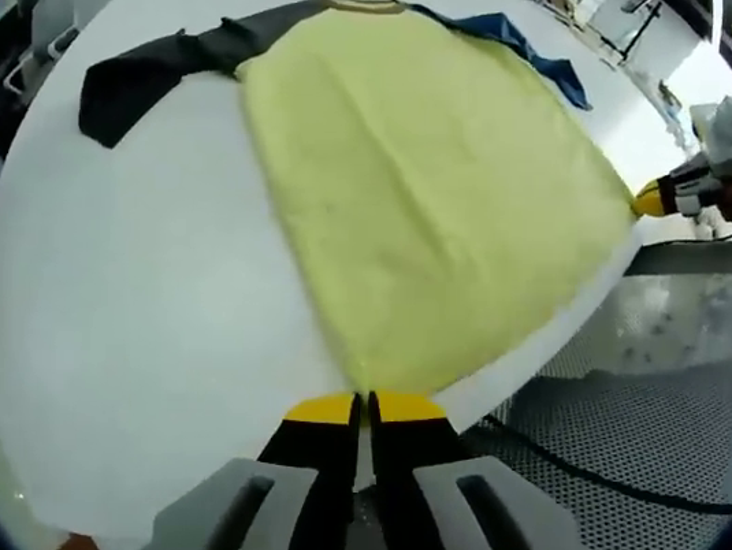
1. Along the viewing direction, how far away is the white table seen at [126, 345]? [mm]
108 mm
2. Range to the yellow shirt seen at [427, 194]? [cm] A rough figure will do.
17 cm
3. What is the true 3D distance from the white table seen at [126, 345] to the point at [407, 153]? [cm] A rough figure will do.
20 cm
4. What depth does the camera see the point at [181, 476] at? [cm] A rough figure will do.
9 cm
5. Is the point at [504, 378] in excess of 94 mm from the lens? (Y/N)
Y
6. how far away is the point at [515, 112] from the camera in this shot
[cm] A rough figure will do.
23 cm
